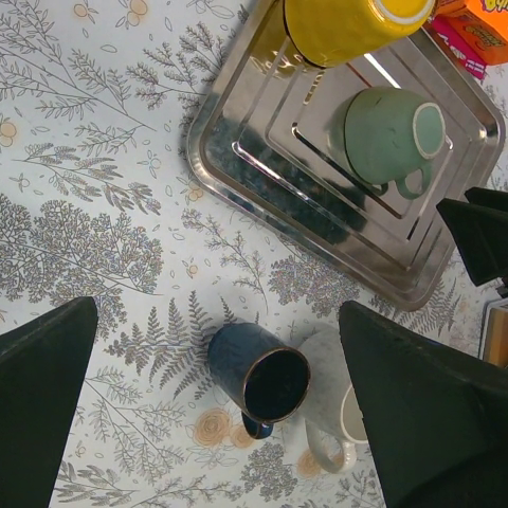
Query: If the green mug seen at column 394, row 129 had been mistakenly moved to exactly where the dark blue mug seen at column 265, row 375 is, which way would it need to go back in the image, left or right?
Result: Right.
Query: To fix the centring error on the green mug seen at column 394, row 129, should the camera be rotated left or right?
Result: Right.
